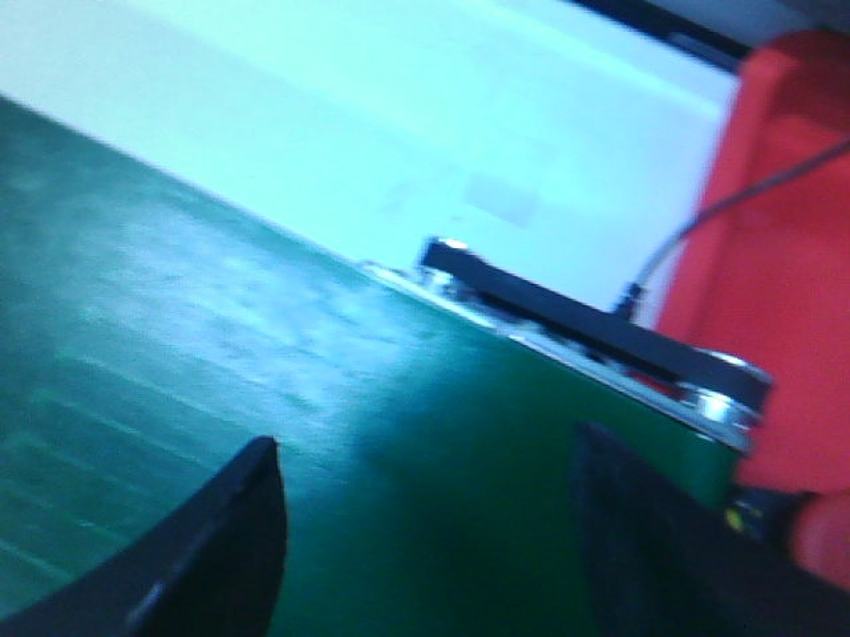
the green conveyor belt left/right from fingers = left 8 centimeters
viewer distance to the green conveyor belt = 20 centimeters
